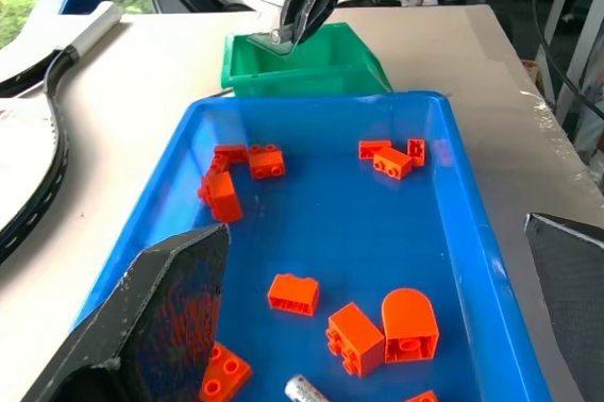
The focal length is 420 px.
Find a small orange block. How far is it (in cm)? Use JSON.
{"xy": [355, 340], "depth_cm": 22.7}
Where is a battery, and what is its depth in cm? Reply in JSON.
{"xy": [299, 389], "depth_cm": 22.6}
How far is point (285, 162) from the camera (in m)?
0.39
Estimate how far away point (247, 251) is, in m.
0.31
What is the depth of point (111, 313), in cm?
6.1
